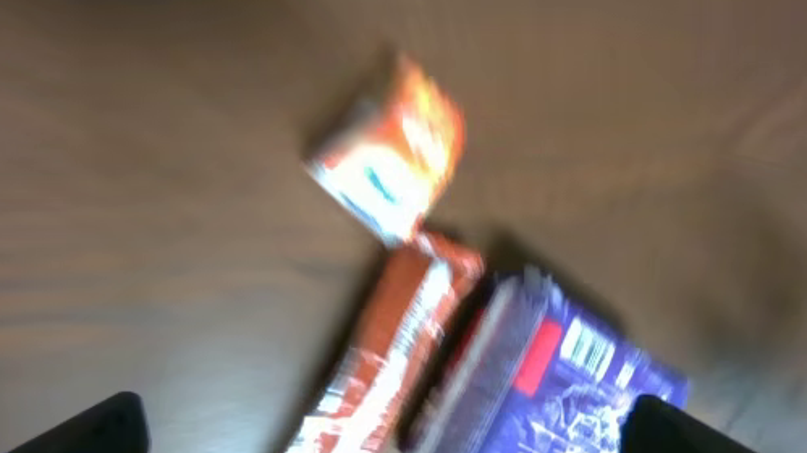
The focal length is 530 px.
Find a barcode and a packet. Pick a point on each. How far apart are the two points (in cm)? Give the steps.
Barcode: at (587, 348), depth ~ 26.7 cm
Packet: at (382, 165), depth ~ 24.3 cm
Difference across the image ~ 13.8 cm
Depth difference = 26.7 - 24.3 = 2.4 cm
Straight-line distance = sqrt(difference across the image**2 + depth difference**2) = sqrt(13.8**2 + 2.4**2) = 14.0 cm
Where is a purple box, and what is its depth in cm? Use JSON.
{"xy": [515, 434], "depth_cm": 25.1}
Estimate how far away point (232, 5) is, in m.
0.25
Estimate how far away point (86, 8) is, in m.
0.23
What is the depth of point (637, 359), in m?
0.28
